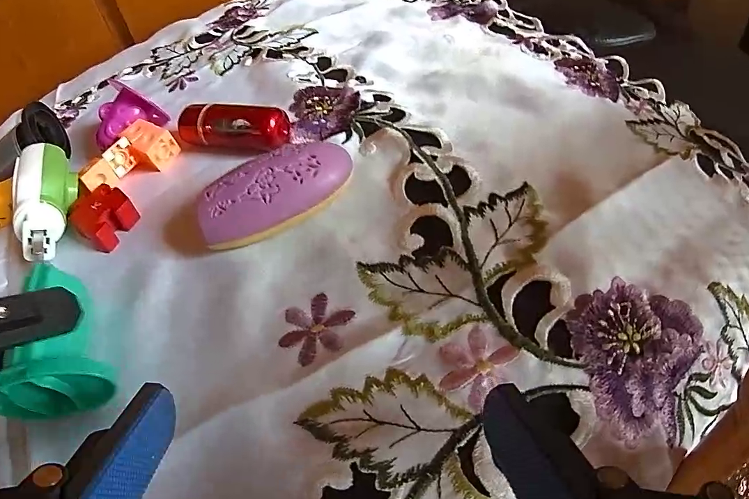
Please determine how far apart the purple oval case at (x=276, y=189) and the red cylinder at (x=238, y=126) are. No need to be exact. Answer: 3 inches.
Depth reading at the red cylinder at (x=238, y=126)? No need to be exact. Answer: 9 inches.
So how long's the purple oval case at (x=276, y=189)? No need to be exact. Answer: 3 inches.
